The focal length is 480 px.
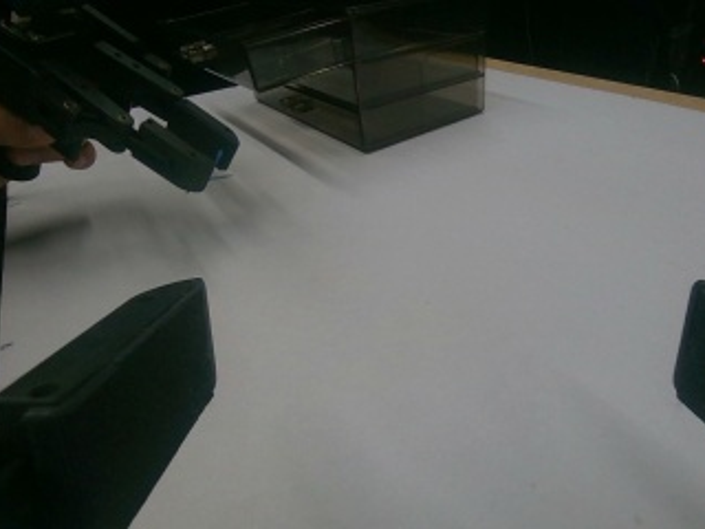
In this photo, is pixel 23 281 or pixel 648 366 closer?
pixel 648 366

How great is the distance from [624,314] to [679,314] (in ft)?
0.077

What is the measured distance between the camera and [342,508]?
15.1 centimetres

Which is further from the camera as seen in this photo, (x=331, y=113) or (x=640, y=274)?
(x=331, y=113)

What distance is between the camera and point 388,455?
0.538 ft

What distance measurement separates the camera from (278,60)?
330mm

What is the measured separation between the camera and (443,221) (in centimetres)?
29.0

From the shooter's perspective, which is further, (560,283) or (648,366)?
(560,283)

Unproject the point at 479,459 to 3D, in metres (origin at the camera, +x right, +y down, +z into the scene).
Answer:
(0.043, 0.066, 0.158)

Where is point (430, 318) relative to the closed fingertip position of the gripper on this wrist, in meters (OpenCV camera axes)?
(0.019, 0.018, 0.108)

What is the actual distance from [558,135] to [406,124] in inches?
4.94

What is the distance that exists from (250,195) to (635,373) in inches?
10.61

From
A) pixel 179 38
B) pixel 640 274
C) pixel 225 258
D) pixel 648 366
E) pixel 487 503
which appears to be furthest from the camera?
pixel 179 38

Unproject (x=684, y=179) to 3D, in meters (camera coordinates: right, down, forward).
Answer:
(0.218, -0.056, 0.297)

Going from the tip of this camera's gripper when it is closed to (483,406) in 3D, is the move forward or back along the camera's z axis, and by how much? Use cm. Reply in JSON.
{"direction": "forward", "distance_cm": 6.3}

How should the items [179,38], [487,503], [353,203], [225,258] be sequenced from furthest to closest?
1. [179,38]
2. [353,203]
3. [225,258]
4. [487,503]

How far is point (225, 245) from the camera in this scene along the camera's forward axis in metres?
0.295

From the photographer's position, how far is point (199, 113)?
0.948 ft

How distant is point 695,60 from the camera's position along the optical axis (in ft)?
3.865

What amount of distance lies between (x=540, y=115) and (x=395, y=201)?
201mm

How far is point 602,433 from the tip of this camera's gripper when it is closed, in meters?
0.098

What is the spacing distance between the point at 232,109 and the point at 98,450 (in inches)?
20.78

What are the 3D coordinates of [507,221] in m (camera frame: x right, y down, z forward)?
(0.093, -0.026, 0.281)

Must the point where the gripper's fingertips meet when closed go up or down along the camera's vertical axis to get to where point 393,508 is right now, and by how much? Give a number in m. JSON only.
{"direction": "down", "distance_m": 0.070}

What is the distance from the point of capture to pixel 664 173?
0.308 m

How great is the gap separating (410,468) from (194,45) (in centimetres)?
36.5

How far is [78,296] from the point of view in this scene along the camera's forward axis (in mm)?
269
